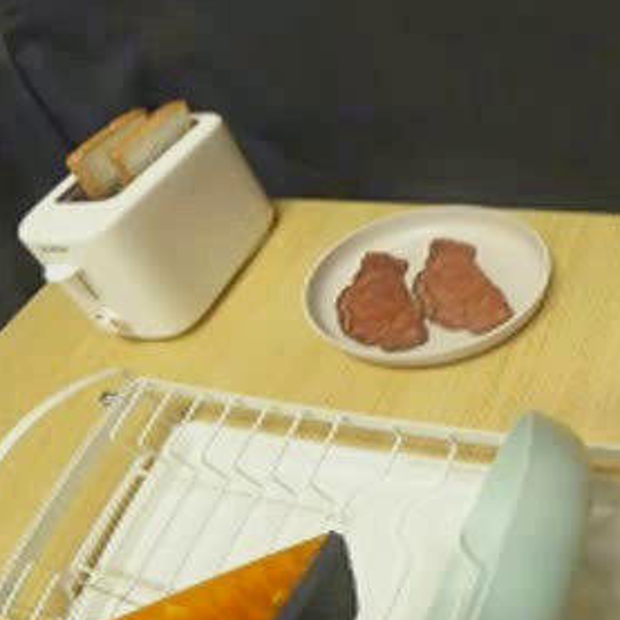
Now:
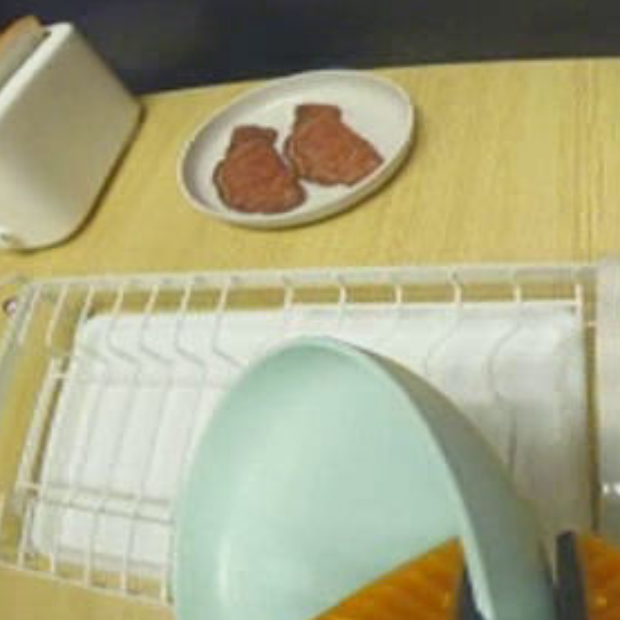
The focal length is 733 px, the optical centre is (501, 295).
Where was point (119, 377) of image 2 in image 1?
[205, 484]
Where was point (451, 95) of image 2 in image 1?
[589, 249]
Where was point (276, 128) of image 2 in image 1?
[408, 260]
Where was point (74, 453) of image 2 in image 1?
[141, 547]
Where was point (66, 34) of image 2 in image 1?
[212, 126]
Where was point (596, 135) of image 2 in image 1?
out of view
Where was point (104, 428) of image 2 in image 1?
[177, 532]
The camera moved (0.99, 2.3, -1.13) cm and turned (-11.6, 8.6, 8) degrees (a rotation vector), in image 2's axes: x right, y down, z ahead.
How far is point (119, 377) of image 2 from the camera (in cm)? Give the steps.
Match in image 1: (205, 484)
Lens distortion: too large to triangulate
Estimated depth ~ 46.3 cm
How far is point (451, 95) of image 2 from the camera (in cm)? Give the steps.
Match in image 1: (589, 249)
Lens distortion: too large to triangulate
Estimated depth ~ 57.6 cm
